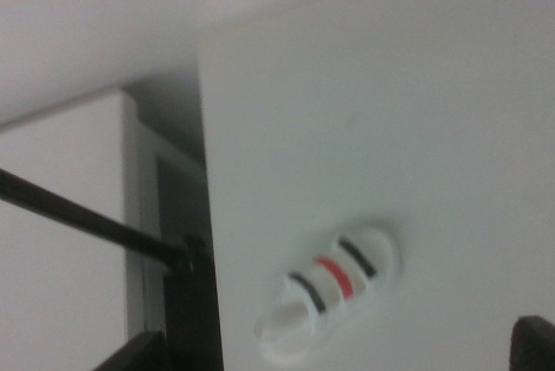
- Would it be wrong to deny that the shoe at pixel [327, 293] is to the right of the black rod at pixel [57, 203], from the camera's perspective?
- yes
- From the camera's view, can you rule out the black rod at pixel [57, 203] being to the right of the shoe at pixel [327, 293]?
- yes
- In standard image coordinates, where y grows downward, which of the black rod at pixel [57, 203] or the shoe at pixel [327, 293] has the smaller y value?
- the black rod
